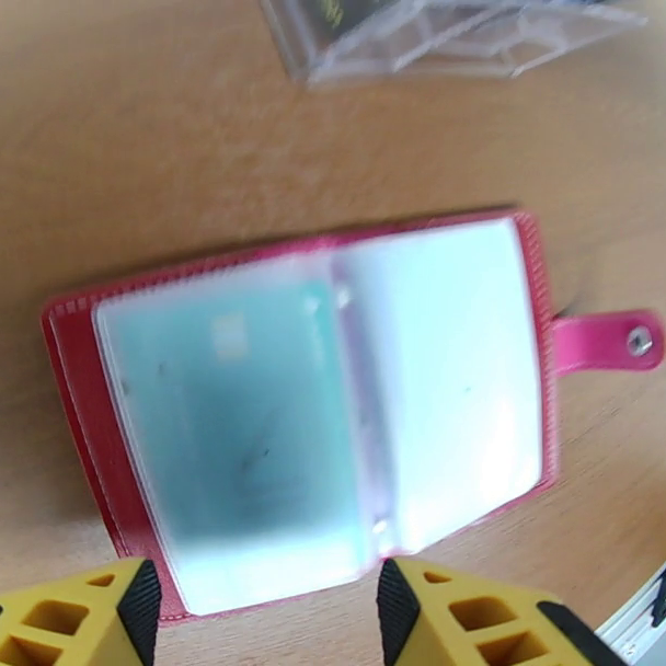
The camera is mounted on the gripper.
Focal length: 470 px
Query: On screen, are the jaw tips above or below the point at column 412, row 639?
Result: In the photo, the jaw tips are above the point at column 412, row 639.
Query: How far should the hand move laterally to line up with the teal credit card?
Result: Estimate: 1.4 centimetres left.
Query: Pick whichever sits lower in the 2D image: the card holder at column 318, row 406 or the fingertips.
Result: The fingertips are lower in the 2D image.
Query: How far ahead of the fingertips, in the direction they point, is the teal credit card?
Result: 3.3 centimetres along the approach axis.
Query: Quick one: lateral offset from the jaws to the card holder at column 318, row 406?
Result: Best guess: 0.9 centimetres right.
